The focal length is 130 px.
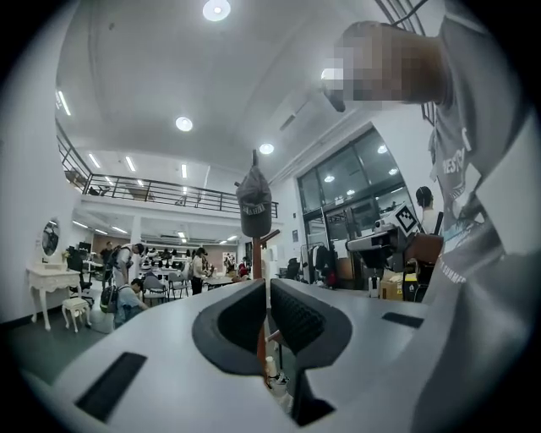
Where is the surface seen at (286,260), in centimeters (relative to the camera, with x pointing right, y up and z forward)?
(69.3, -160.8, 458.8)

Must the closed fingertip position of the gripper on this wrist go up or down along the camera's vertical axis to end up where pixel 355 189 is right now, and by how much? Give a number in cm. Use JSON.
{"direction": "up", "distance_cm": 84.2}

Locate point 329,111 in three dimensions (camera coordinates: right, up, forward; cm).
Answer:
(178.0, 308.4, 283.3)

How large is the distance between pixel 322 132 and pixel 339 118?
693 mm

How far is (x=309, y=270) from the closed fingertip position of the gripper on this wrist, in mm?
4314

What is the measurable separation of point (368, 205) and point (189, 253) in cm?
517.9

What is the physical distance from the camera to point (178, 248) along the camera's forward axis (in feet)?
12.312

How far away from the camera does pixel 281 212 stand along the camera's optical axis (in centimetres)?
512.3

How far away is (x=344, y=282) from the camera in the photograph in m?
2.928

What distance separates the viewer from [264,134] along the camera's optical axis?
3985 mm

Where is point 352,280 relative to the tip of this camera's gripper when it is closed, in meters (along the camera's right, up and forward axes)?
(2.181, -1.568, 2.649)

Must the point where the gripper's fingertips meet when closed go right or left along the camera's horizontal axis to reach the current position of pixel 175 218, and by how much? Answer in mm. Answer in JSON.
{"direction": "left", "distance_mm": 2634}

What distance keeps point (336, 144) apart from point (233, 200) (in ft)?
12.952

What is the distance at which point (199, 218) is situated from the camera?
11.548 feet

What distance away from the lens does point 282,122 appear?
294.1 cm

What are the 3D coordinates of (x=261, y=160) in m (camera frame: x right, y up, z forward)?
(-0.239, 2.338, 4.902)

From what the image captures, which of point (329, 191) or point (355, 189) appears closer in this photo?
point (355, 189)

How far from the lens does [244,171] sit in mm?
4928

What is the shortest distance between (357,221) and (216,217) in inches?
158.01

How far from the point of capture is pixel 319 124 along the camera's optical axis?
3318mm

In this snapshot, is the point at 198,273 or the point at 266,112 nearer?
the point at 198,273

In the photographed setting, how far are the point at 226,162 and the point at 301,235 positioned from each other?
384.7 cm

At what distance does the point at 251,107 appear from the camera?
10.277 ft

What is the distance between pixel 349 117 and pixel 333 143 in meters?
0.882
